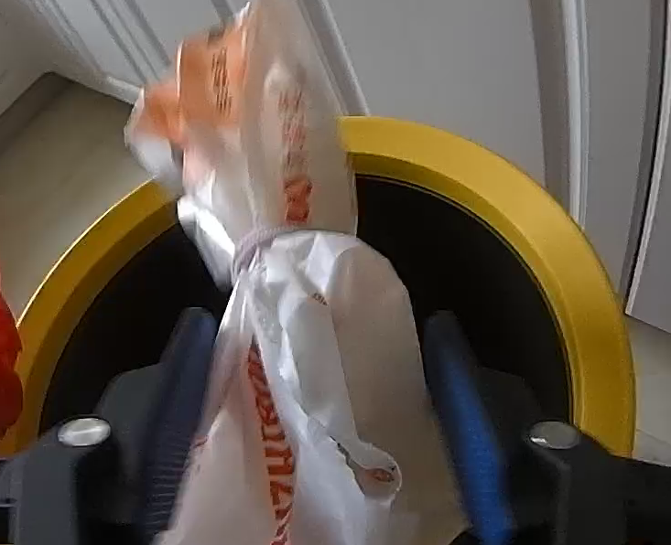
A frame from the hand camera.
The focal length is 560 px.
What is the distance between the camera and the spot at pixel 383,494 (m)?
0.090 m.
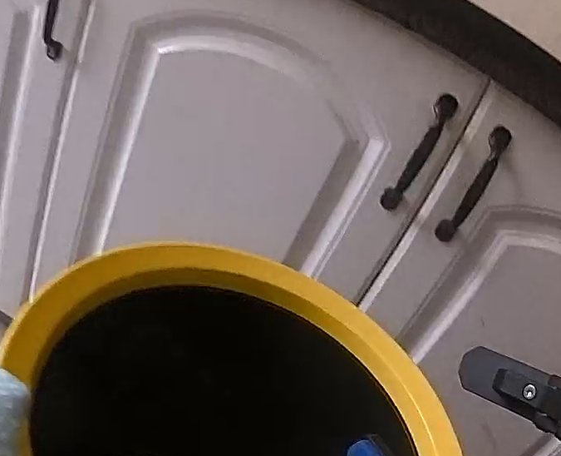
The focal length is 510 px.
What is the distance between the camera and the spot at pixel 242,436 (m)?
0.387 m.
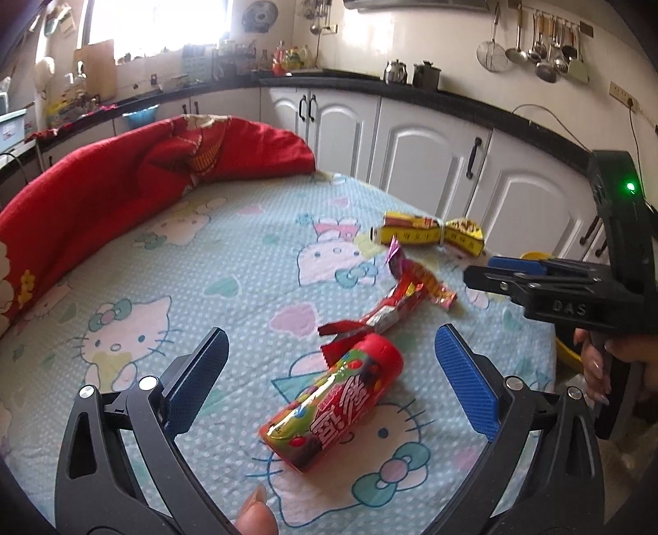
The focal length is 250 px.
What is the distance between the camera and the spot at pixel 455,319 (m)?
0.197 m.
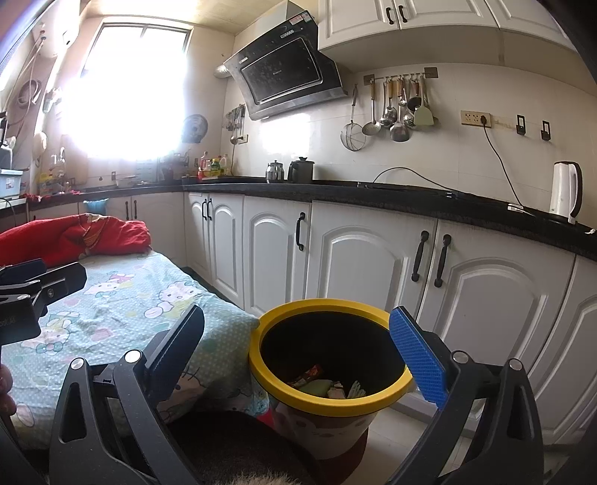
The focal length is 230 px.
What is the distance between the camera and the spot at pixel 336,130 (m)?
1.212 m.
